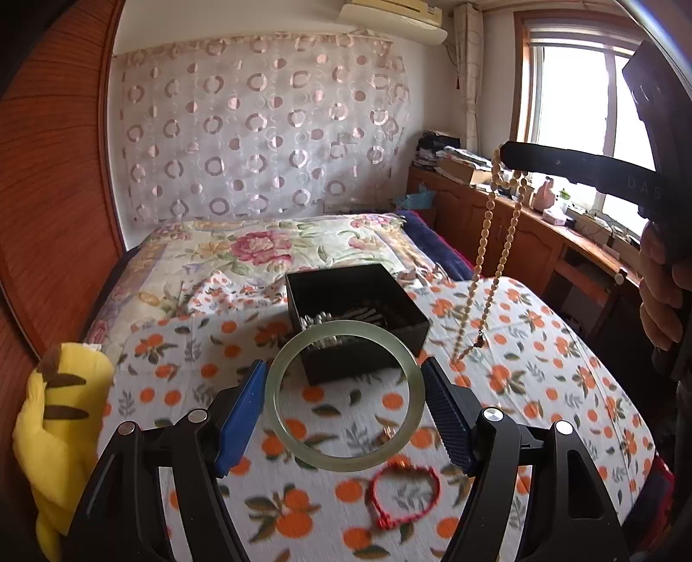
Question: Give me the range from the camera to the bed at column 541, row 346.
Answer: Its depth is about 31.1 cm.

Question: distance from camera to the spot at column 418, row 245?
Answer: It's about 122.9 cm away.

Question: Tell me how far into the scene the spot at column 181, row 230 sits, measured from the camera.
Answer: I'd say 110.0 cm.

